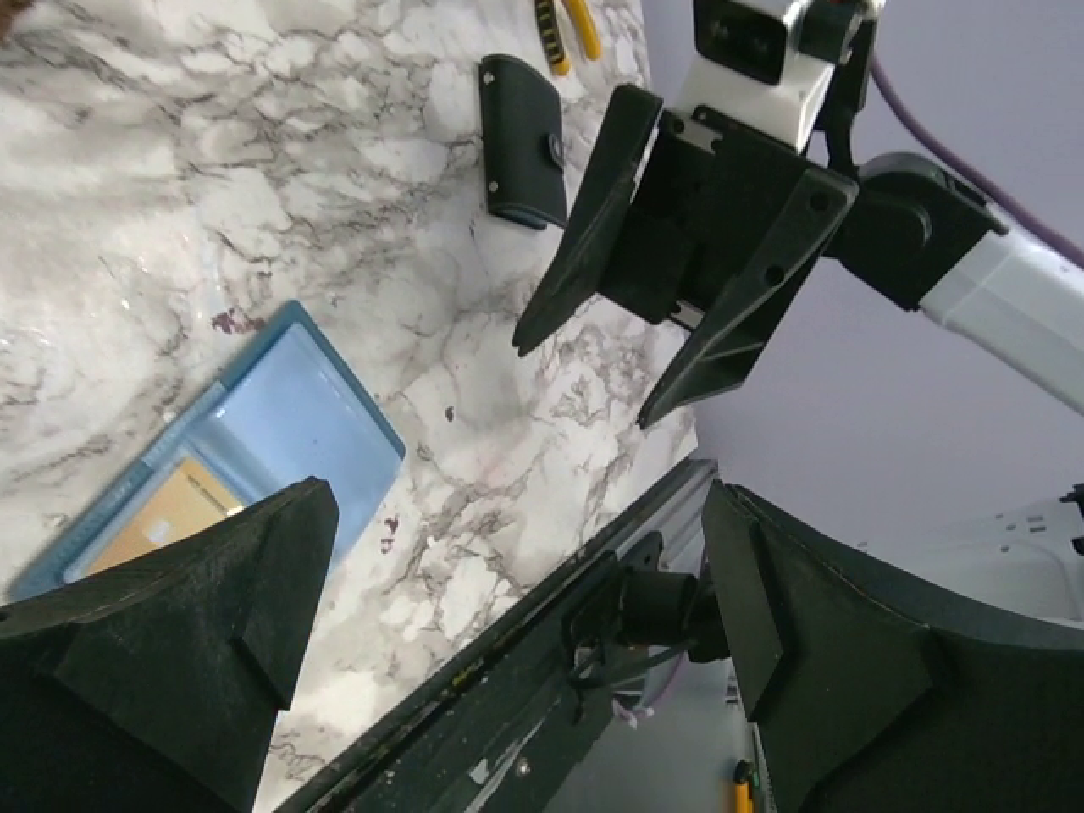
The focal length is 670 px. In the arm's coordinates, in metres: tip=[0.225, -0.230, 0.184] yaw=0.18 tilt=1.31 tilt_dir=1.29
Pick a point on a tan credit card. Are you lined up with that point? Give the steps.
Tan credit card: at (190, 500)
Going straight down, the gripper lands at: (128, 510)
Error right in the picture ≈ 0.021 m
Error up in the picture ≈ 0.004 m
Picture right, in the arm's axes = (cos(yaw), sin(yaw)) = (cos(0.18), sin(0.18)) = (0.984, 0.179)
Picture up, in the arm's axes = (-sin(yaw), cos(yaw)) = (-0.179, 0.984)
Move = error right × picture right + error up × picture up = 0.021 × (0.984, 0.179) + 0.004 × (-0.179, 0.984) = (0.020, 0.008) m
Target = tip + move = (0.225, -0.230) + (0.020, 0.008) = (0.245, -0.222) m
Length of the move = √(0.020² + 0.008²) = 0.022 m
Lined up (within 0.02 m)? 0.022 ≥ 0.02, so no
